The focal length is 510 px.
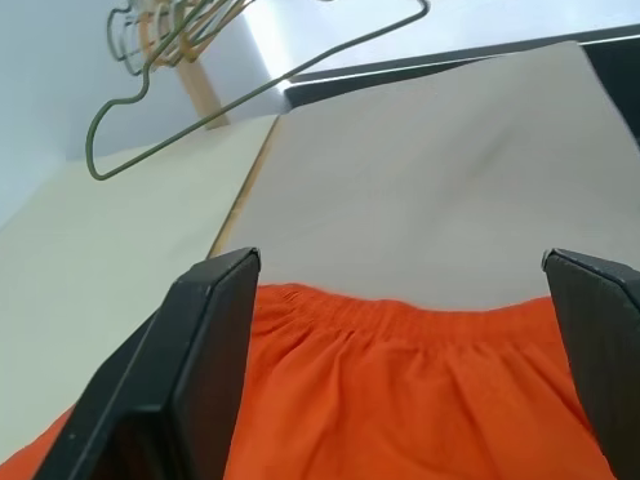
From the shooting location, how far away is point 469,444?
0.815ft

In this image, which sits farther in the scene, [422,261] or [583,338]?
[422,261]

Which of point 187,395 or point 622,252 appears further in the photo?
point 622,252

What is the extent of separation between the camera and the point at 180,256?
0.51m

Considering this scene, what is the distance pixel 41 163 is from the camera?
77.3cm

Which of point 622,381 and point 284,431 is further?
point 284,431

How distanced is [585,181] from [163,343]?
0.40m

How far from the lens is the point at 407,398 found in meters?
0.28

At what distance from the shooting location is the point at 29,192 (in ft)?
2.45

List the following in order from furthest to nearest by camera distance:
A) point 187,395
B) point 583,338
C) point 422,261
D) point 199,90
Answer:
1. point 199,90
2. point 422,261
3. point 583,338
4. point 187,395

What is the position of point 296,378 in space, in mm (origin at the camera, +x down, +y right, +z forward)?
(86, -15, 314)

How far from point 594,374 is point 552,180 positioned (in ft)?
1.18

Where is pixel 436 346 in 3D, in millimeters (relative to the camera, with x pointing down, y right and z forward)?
(65, 71, 303)

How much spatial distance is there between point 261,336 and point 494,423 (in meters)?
0.17

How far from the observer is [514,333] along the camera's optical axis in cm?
28.9

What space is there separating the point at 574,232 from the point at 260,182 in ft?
1.15

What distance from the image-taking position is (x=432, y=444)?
25.5 cm

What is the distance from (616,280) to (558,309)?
2.3 cm

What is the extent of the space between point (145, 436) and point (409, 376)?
0.25 m

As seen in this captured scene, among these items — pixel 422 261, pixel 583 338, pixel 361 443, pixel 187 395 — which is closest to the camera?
pixel 187 395

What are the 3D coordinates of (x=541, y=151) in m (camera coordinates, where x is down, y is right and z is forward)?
(-0.080, 0.198, 0.441)

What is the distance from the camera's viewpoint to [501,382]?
26.6cm

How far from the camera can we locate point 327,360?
1.036 ft
